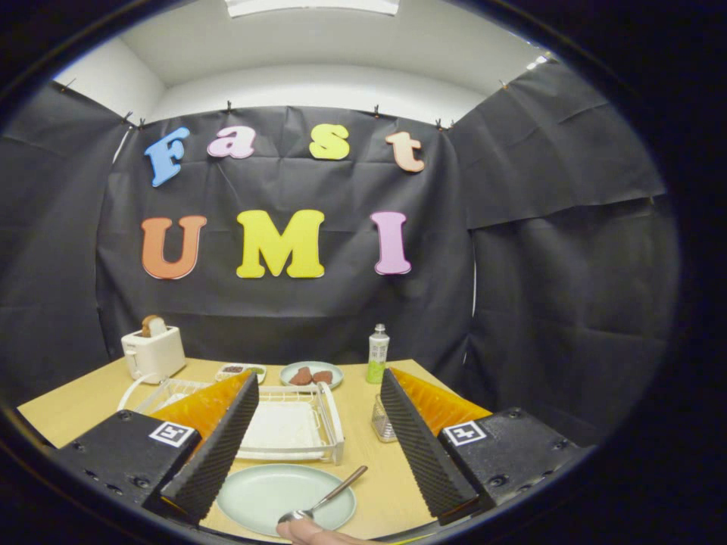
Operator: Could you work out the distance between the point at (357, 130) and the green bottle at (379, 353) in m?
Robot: About 1.154 m, straight-line.
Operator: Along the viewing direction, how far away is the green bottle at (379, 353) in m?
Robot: The camera is 0.689 m from the green bottle at (379, 353).
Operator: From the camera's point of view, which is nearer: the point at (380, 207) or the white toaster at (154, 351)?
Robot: The white toaster at (154, 351), I think.
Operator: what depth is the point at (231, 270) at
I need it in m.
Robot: 0.839 m from the camera.
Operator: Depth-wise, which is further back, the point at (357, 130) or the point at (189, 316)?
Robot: the point at (357, 130)
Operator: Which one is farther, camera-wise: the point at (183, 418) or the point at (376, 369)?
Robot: I think the point at (376, 369).
